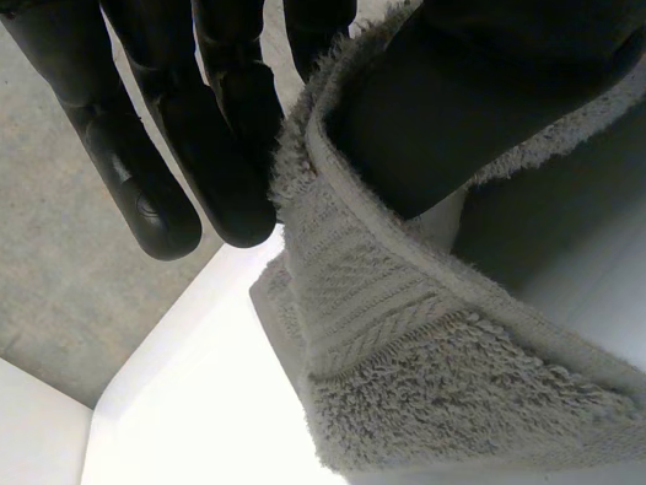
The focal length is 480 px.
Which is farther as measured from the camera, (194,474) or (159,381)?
(159,381)

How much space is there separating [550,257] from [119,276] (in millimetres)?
581

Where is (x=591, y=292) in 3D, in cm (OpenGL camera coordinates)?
(10.3, -1.9, -19.0)

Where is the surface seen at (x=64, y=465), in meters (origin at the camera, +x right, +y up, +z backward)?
(-0.289, -0.250, -0.515)

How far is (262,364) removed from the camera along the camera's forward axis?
14.77 inches

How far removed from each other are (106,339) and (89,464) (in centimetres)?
18.6

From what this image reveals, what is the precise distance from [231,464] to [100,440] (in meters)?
0.317

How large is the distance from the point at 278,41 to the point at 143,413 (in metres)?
0.508

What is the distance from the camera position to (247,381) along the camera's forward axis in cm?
37.2

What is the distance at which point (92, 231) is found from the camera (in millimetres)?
628

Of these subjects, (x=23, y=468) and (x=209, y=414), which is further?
(x=23, y=468)

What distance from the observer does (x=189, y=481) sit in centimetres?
34.0

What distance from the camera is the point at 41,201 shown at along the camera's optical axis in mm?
600

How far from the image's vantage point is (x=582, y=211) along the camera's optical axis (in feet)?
0.720

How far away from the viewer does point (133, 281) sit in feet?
2.163

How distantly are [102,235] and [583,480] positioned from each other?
0.618m

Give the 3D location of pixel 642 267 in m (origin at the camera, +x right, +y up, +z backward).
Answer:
(0.118, -0.009, -0.183)

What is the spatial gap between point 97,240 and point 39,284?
0.310 ft

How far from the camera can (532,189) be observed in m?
0.248

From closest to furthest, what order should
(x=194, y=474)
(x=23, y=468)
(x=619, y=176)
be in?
1. (x=619, y=176)
2. (x=194, y=474)
3. (x=23, y=468)

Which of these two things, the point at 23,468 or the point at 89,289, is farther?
the point at 89,289

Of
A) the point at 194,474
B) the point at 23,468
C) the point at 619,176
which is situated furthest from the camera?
the point at 23,468

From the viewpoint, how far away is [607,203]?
21.4 cm
